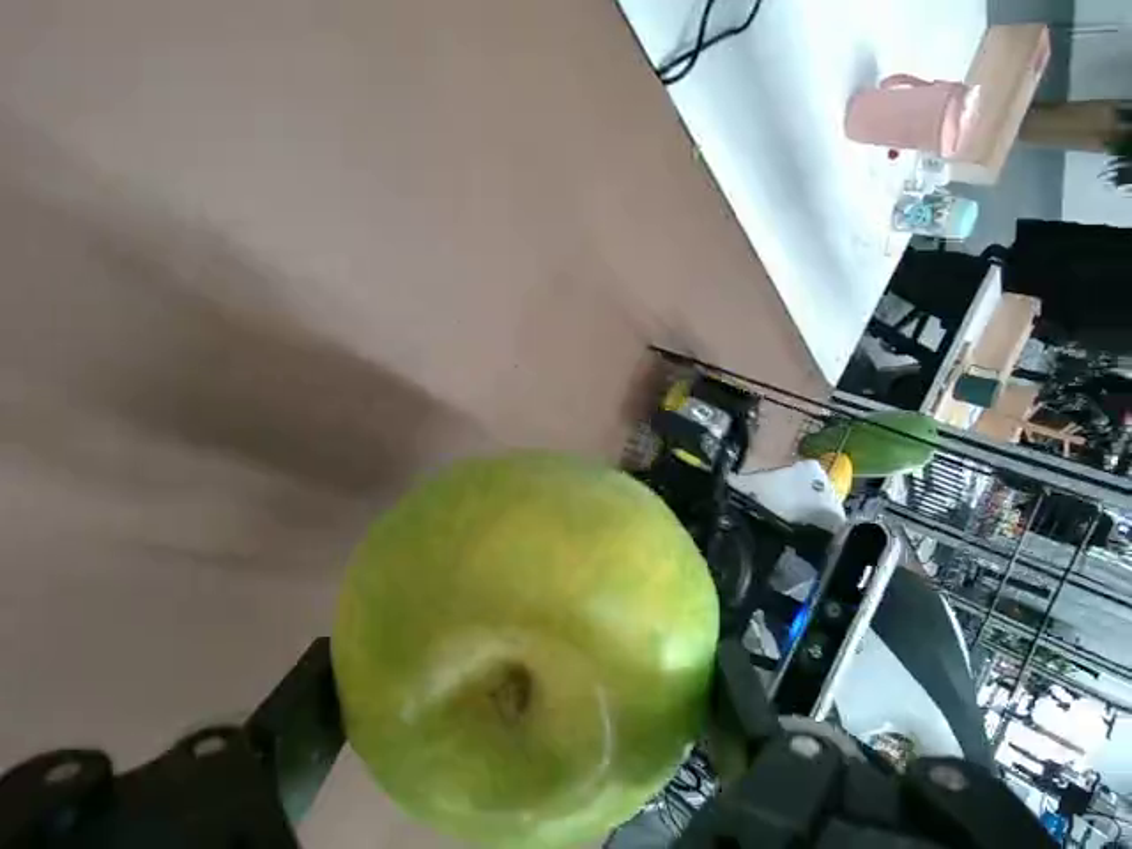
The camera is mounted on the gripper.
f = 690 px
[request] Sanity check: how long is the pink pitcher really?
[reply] The longest measurement of the pink pitcher is around 15.8cm.
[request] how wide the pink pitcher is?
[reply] To fit around the pink pitcher, the fingers should spread 10.1cm.
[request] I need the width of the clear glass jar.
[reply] To grasp the clear glass jar, the gripper must open about 8.0cm.
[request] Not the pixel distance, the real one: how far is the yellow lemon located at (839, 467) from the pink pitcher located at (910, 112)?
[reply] The segment joining the yellow lemon located at (839, 467) and the pink pitcher located at (910, 112) has a length of 53.3cm.
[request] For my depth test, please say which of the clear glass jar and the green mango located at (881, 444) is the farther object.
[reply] Looking at the clear glass jar and the green mango located at (881, 444), the one further back is the clear glass jar.
